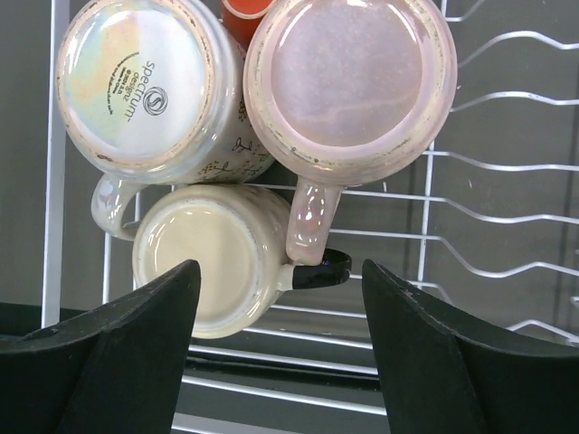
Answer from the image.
**Question:** Wiping the photo from its left edge toward its right edge, which gets reached sooner, the speckled mug located at (x=145, y=87) or the pinkish-beige mug located at (x=348, y=87)? Answer in JSON.
**Answer:** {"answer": "the speckled mug"}

**Question:** From the camera's view, which side of the pinkish-beige mug located at (x=348, y=87) faces away from the cream mug located at (x=213, y=261), left or right, so a sideways reach there won't hit the cream mug located at (x=213, y=261)? Answer in JSON.
**Answer:** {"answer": "right"}

**Question:** If you slide a card upward over the picture from the bottom, which of the speckled mug located at (x=145, y=87) or the cream mug located at (x=213, y=261) disappears later? Answer in JSON.
**Answer:** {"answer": "the speckled mug"}

**Question:** Would the speckled mug located at (x=145, y=87) get closer to the centre if the camera's view shifted left? Answer in JSON.
**Answer:** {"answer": "yes"}

